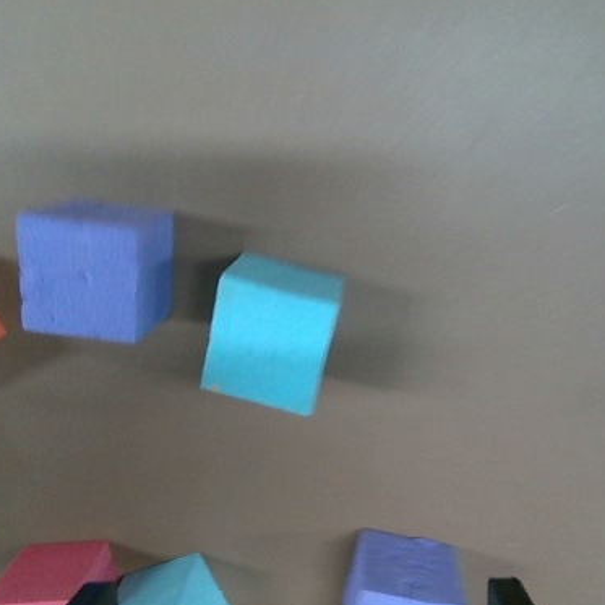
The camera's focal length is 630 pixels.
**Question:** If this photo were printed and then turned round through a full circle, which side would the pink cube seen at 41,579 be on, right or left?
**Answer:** left

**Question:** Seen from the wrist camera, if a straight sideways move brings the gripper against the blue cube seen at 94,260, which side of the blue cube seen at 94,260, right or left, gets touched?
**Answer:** right

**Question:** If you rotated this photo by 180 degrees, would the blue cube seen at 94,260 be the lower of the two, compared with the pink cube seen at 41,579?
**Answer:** yes

